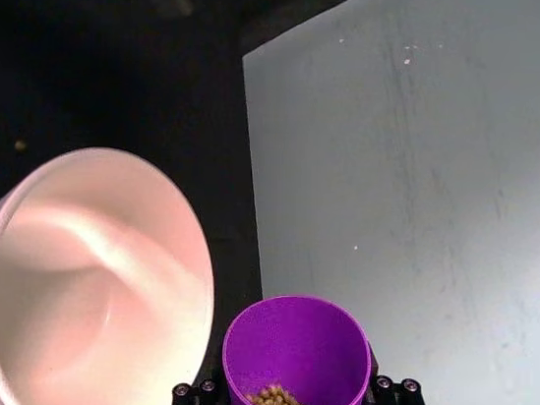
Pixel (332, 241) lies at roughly 73.3 cm from the camera.
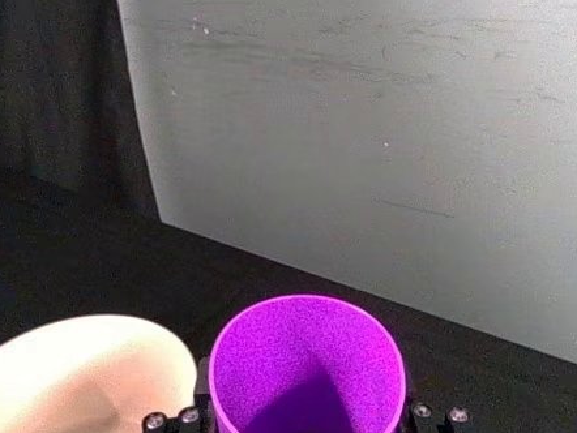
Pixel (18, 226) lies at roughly 60.3 cm from the camera.
